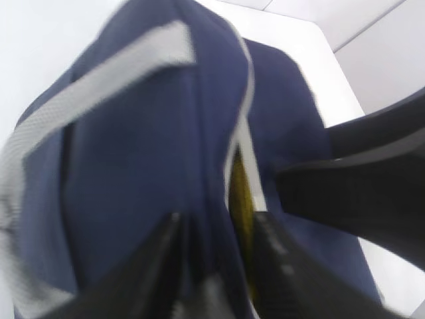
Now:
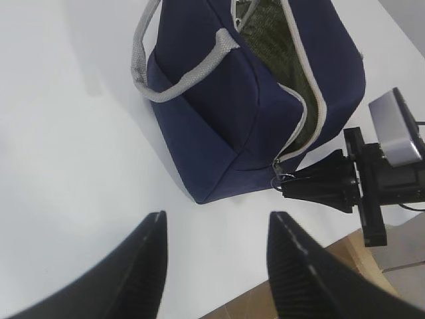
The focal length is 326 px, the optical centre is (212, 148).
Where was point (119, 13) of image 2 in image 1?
out of view
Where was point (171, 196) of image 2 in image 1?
out of view
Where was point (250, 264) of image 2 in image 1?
out of view
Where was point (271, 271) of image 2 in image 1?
on the gripper
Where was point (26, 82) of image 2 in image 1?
out of view
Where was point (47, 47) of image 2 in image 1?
out of view
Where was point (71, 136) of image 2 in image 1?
out of view
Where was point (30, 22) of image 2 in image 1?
out of view
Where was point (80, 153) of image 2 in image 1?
out of view
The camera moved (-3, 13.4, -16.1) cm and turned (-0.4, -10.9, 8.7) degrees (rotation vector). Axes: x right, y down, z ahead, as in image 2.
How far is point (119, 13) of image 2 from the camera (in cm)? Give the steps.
In image 1: out of view, so can't triangulate
Depth by eye ≈ 52.1 cm
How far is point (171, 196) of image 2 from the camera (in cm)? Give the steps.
In image 1: out of view, so can't triangulate
Depth by eye ≈ 40.4 cm
